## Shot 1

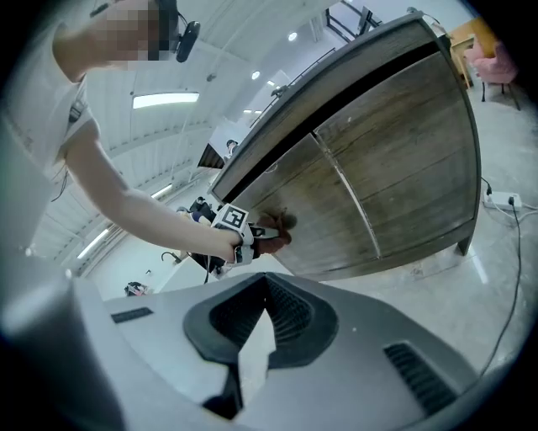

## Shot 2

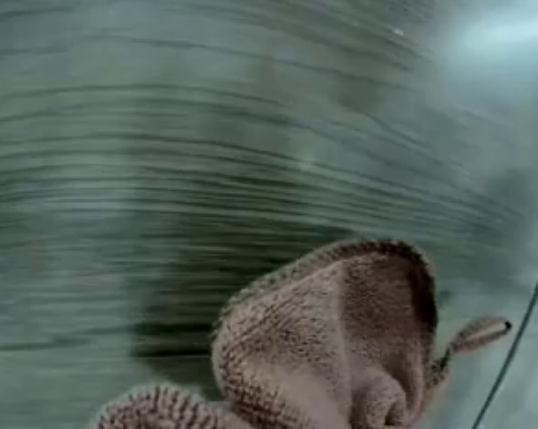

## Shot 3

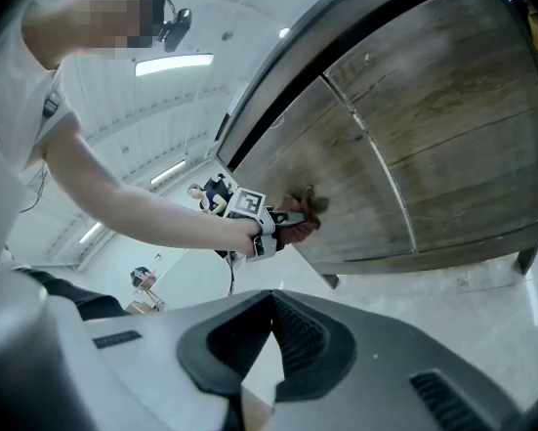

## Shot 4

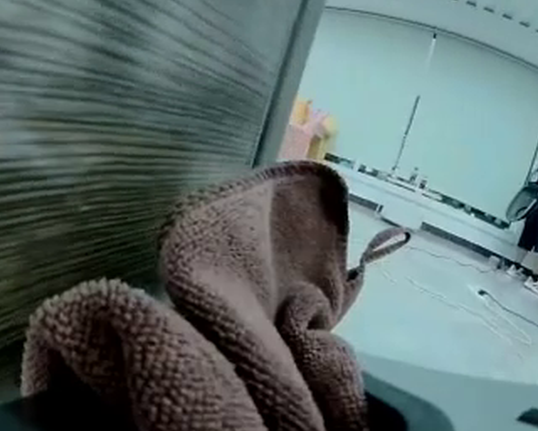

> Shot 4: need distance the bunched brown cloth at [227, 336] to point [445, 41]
The bunched brown cloth at [227, 336] and point [445, 41] sit about 380.8 centimetres from each other.
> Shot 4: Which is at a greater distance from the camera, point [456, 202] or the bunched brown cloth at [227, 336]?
Out of point [456, 202] and the bunched brown cloth at [227, 336], the one further from the camera is point [456, 202].
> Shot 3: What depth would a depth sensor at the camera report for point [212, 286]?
The z-distance from the camera to point [212, 286] is 140.9 centimetres.
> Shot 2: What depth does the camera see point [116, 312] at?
Along the camera's viewing axis, point [116, 312] is 7.7 centimetres out.
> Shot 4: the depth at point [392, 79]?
The distance from the camera to point [392, 79] is 271.6 centimetres.
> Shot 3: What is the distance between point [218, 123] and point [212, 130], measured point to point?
A string stretched from point [218, 123] to point [212, 130] would measure 31.6 centimetres.
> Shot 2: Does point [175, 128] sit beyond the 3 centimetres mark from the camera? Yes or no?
Yes
